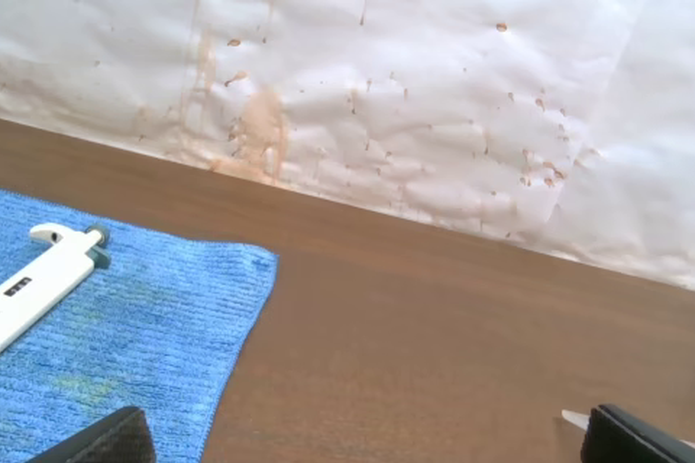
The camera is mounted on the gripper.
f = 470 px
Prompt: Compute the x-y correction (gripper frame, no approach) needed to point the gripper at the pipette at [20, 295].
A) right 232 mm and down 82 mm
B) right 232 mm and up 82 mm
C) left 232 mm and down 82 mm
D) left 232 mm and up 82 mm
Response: C) left 232 mm and down 82 mm

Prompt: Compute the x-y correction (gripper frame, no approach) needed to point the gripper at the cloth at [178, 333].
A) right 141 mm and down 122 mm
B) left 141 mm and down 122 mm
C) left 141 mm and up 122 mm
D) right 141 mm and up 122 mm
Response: B) left 141 mm and down 122 mm

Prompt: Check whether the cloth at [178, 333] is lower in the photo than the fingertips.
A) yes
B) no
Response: B) no

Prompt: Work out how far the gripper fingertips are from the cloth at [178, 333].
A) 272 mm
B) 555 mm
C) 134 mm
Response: A) 272 mm

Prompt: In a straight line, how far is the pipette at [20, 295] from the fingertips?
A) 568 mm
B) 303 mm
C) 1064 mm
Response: B) 303 mm

